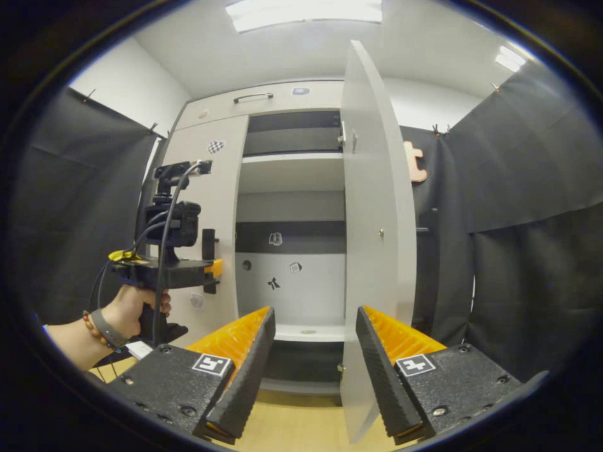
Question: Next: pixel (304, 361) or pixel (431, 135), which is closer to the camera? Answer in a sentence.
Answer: Pixel (304, 361) is closer.

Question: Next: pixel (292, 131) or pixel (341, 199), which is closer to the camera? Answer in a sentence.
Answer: Pixel (292, 131) is closer.

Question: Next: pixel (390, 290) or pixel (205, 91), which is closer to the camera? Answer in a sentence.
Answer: Pixel (390, 290) is closer.

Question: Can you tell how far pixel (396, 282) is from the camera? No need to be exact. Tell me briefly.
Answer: About 13 cm from the camera.

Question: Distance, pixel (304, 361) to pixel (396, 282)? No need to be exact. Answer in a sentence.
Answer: My estimate is 61 cm.

